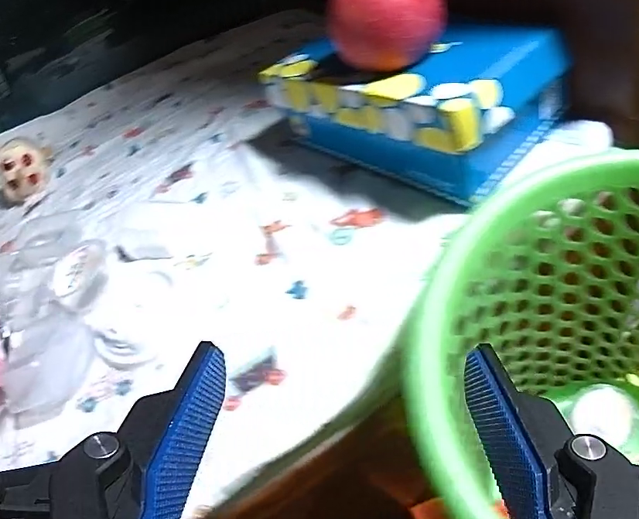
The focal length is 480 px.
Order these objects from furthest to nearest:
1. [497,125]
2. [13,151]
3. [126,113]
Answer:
[126,113]
[13,151]
[497,125]

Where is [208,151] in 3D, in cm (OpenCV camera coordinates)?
(-12.5, -11.9, 51.6)

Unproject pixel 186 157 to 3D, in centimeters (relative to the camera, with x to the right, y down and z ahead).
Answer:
(-15.2, -11.5, 52.1)

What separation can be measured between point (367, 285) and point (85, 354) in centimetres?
22.7

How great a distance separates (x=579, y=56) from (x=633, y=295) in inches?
7.65

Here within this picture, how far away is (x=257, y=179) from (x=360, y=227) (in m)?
0.14

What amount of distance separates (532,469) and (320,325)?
0.22 meters

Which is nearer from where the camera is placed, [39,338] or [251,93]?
[39,338]

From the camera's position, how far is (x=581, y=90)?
334mm

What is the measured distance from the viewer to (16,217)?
56.3 centimetres

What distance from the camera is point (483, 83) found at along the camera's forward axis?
27.5 centimetres

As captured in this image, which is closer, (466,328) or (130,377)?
(466,328)

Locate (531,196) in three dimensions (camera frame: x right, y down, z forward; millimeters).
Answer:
(120, -35, 251)

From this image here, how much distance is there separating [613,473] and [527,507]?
0.64 inches

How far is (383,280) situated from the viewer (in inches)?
11.81

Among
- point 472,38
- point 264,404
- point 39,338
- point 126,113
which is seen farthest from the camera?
point 126,113

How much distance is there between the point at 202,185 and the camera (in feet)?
1.54

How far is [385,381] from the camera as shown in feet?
0.84

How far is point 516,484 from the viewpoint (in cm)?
7.8

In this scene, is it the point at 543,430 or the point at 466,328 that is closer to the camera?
the point at 543,430

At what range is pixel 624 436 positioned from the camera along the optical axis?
0.32 m

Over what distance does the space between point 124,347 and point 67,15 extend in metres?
0.68

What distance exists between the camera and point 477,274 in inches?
9.52
